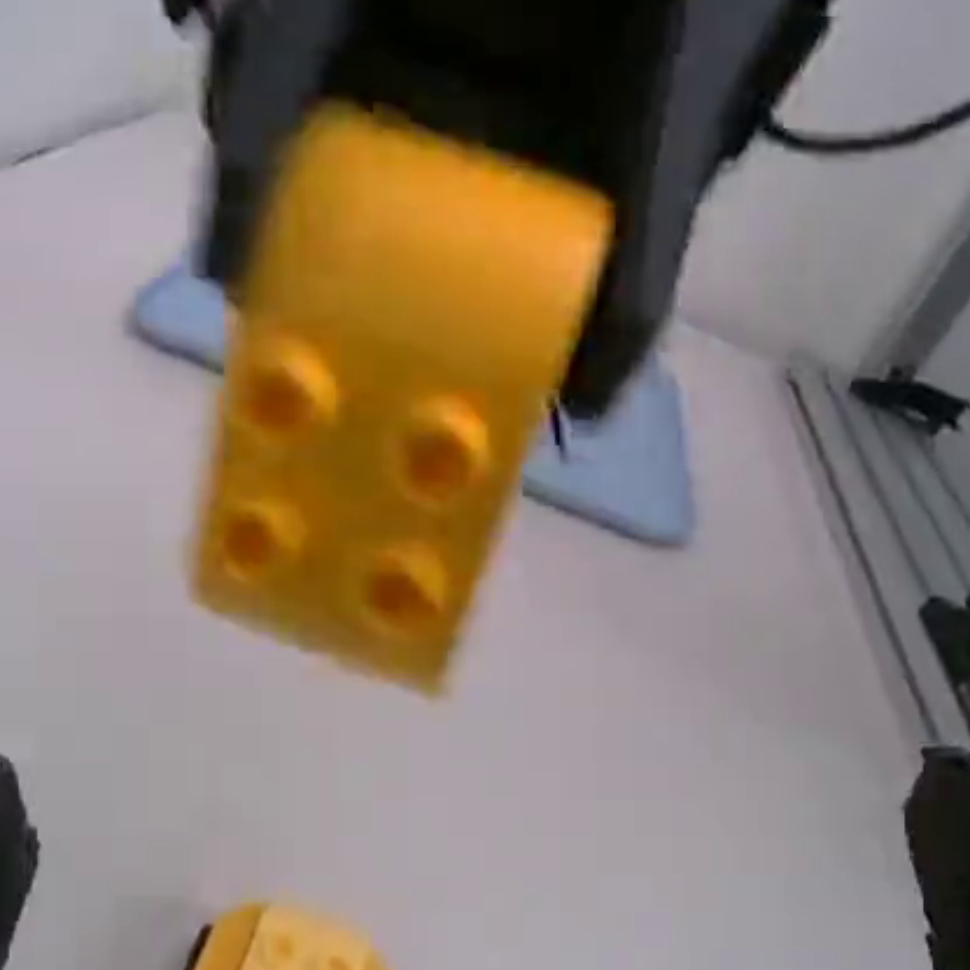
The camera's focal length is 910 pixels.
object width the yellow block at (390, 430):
1.2 inches
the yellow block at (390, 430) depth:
3.4 inches
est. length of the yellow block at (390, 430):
2.1 inches
